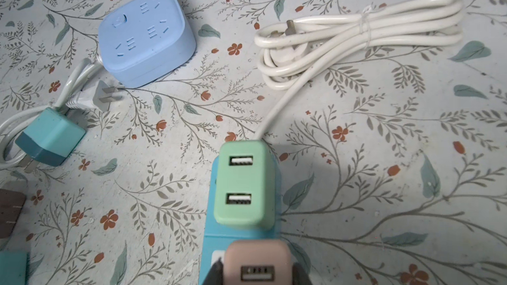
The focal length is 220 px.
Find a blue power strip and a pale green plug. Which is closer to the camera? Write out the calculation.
Blue power strip: at (221, 235), depth ≈ 14.5 cm
Pale green plug: at (245, 179), depth ≈ 10.8 cm
Depths: 10.8 < 14.5
Closer: pale green plug
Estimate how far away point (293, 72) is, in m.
0.19
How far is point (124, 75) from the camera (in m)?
0.23
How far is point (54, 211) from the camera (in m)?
0.21
